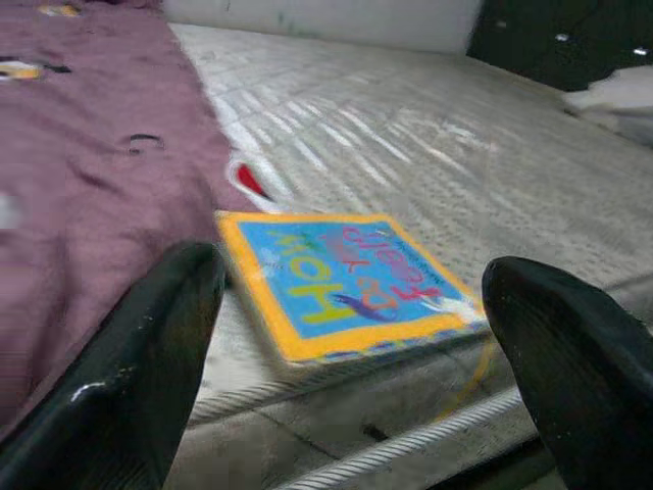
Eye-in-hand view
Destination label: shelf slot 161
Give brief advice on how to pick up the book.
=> Grip it gently by its edges.
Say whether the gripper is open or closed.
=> The gripper is open.
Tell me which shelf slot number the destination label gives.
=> The label gives shelf slot 161.
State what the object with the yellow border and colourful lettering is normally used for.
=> It is a book, normally used for reading.
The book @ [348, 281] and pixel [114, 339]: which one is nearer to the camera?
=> Pixel [114, 339].
